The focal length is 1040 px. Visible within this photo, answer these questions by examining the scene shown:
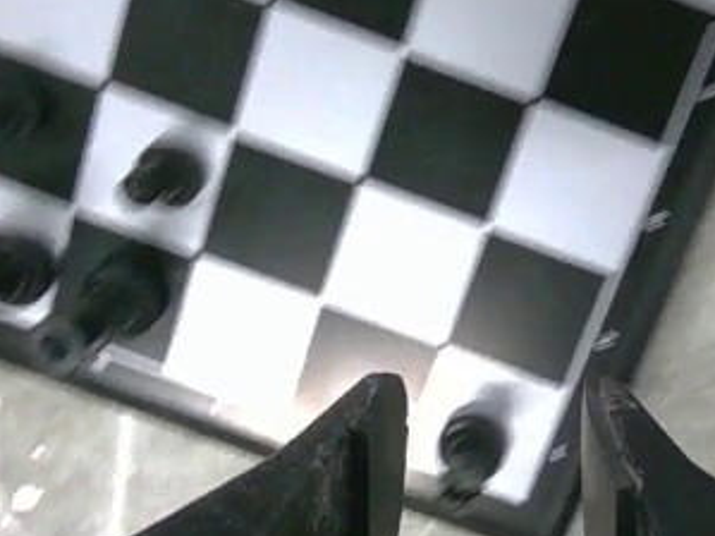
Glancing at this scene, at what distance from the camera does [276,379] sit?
10.39 inches

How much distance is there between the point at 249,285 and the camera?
25.9 centimetres

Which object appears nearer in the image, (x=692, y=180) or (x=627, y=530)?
(x=627, y=530)

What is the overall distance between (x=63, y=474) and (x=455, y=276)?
0.130 m

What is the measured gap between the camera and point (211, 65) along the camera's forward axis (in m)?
0.247

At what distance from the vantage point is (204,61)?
24.7 cm

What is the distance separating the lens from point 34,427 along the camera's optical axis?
30.2 cm

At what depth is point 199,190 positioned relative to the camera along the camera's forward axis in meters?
0.255

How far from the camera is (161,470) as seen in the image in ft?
0.975

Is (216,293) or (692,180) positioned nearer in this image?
(692,180)

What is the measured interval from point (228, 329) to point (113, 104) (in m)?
0.059

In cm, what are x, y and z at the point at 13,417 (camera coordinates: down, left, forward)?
(4.1, 9.2, 30.2)

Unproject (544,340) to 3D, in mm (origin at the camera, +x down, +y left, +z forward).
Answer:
(18, -46, 247)

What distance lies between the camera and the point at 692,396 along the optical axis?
0.260m

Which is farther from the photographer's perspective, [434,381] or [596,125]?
[434,381]

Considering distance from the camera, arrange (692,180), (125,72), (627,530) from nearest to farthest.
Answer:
1. (627,530)
2. (692,180)
3. (125,72)

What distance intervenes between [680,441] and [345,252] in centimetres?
10.1

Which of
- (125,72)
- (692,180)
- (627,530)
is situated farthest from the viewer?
(125,72)

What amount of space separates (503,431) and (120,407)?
0.107 metres

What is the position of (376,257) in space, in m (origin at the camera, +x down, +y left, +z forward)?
(-0.002, -0.006, 0.251)

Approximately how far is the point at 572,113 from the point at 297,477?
0.146 m

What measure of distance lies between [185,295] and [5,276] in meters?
0.041

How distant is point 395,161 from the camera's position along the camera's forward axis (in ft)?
0.799
